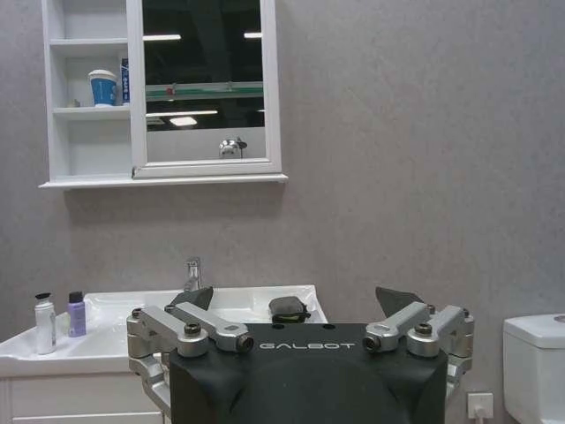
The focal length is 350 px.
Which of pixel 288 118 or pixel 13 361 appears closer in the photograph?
pixel 13 361

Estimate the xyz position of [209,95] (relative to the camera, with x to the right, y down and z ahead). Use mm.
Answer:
(-224, -390, 1131)

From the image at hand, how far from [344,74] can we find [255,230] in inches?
25.09

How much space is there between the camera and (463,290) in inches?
48.67

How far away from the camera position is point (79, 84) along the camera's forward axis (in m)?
1.21

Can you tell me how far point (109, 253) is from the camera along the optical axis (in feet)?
4.02

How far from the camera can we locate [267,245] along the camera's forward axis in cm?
123.2

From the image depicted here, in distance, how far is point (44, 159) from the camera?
1220mm

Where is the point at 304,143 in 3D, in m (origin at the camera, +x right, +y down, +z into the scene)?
(0.093, -0.252, 1.227)

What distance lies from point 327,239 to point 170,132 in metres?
0.65

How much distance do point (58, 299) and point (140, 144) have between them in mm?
643

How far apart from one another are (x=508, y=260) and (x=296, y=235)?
2.530 ft

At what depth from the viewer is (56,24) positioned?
1.14m

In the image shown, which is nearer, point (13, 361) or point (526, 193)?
point (13, 361)

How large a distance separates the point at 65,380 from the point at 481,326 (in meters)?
1.25

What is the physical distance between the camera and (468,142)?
1.23 m

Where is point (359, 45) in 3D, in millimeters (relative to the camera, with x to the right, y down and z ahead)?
(290, -600, 1216)

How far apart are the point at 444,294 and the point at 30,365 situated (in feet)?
4.08

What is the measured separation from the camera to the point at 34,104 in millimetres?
1216

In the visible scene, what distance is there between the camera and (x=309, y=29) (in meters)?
1.21
